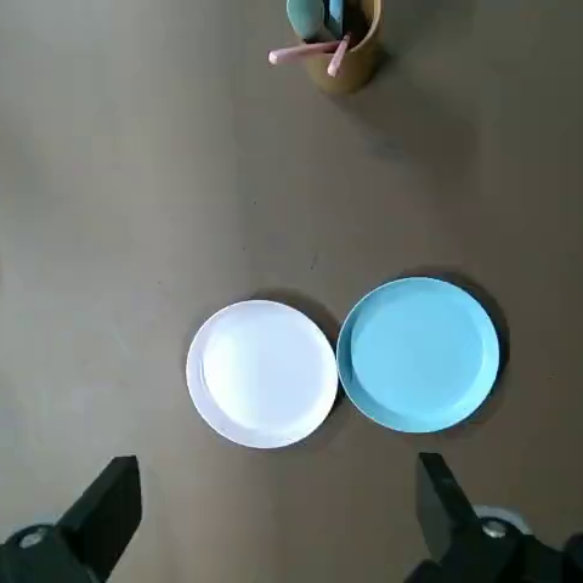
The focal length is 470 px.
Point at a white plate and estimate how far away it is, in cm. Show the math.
Location: (261, 361)
Opposite edges: (187, 374), (337, 374)
Apparent size = 337 - 187 = 150 px
Actual size: about 18.3 cm
Distance from the camera = focal length * actual size / apparent size = 470 * 18.3 / 150 = 57.3 cm
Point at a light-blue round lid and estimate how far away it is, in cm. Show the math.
Location: (418, 355)
Opposite edges: (337, 354), (498, 354)
Apparent size = 498 - 337 = 161 px
Actual size: about 18.4 cm
Distance from the camera = focal length * actual size / apparent size = 470 * 18.4 / 161 = 53.7 cm
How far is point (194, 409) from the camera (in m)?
0.598
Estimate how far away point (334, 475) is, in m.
0.589
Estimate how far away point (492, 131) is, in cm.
50.8
